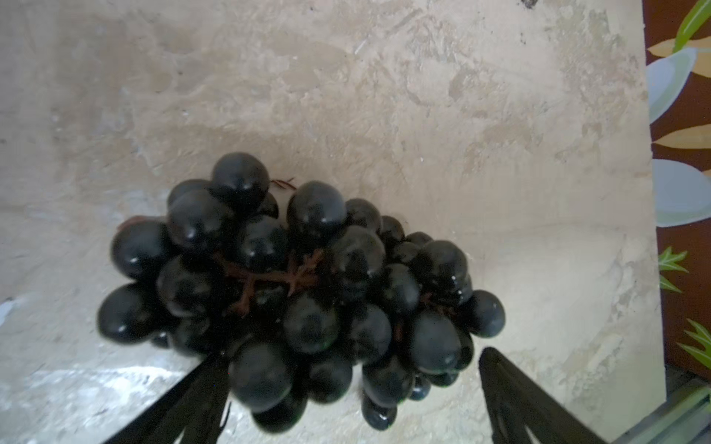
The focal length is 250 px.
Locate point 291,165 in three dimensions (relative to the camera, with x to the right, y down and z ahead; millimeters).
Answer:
(-30, -25, 120)

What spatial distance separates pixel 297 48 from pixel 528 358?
232 mm

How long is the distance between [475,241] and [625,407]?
0.715 ft

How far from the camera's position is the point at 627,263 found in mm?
212

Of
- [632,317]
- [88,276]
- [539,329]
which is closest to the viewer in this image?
[88,276]

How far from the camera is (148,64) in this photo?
0.334ft

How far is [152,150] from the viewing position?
103 millimetres

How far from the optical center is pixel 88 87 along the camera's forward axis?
9.6 cm

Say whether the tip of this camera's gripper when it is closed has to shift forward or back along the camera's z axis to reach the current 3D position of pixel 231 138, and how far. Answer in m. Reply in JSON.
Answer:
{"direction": "forward", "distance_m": 0.018}

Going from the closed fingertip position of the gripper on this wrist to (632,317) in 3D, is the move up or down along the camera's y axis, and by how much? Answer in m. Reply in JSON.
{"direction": "down", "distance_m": 0.028}

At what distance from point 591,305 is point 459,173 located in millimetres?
159

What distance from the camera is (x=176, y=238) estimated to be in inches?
2.74

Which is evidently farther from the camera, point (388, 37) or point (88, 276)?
point (388, 37)

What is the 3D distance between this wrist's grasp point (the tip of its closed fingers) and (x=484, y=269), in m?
0.109

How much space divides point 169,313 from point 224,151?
65 millimetres

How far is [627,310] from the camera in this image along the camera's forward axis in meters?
0.213

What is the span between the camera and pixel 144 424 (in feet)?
0.200

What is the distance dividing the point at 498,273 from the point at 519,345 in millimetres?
52

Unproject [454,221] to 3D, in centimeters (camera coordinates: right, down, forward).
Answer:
(6.1, 0.0, 15.2)

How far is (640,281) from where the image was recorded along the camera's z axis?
0.219 meters

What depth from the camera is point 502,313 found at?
10.0 cm

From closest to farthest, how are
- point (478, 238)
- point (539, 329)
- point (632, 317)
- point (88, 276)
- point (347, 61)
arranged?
point (88, 276) → point (347, 61) → point (478, 238) → point (539, 329) → point (632, 317)

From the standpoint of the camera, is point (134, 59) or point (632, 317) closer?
point (134, 59)

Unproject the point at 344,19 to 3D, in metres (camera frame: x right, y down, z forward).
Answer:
(-0.006, -0.096, 0.128)

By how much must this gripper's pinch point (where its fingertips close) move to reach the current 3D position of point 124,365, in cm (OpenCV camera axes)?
(-9.2, 0.4, 0.6)

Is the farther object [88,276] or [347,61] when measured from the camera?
[347,61]

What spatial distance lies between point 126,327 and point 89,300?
1.76 inches
